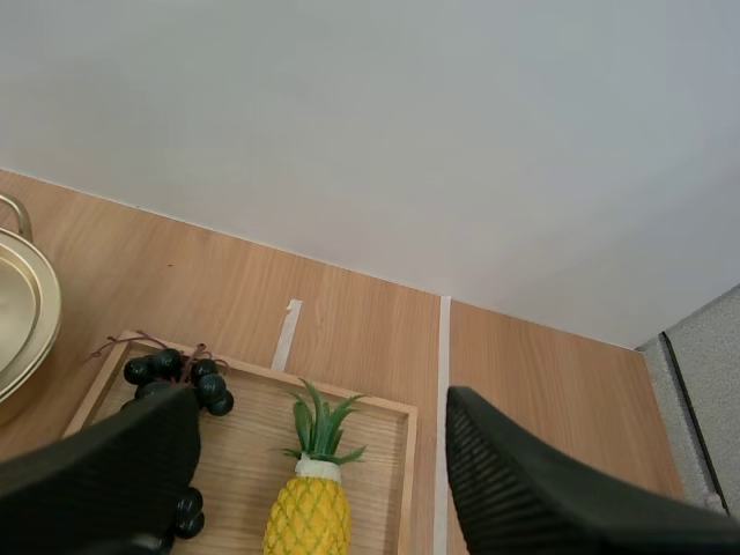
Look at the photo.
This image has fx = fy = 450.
Query: How much distance separates the camera from pixel (522, 516)? Answer in a sentence.
Result: The distance from the camera to pixel (522, 516) is 7.1 cm.
Query: How much distance separates the camera from pixel (146, 112)? Answer in a sentence.
Result: The picture puts pixel (146, 112) at a depth of 38.3 cm.
Query: Is pixel (104, 327) nearer than 20 cm to the camera or not? True or false?
Result: false
Query: checking depth order, pixel (345, 20) or pixel (130, 160) nearer the camera? Answer in a sentence.
Result: Comparing pixel (345, 20) and pixel (130, 160), the smaller distance from the camera belongs to pixel (345, 20).
Query: please estimate depth for pixel (650, 252)
Answer in a sentence.
Result: Pixel (650, 252) sits 43.6 cm from the camera.
Query: What is the depth value of pixel (407, 346)? Answer in a sentence.
Result: In camera coordinates, pixel (407, 346) has a depth of 47.0 cm.
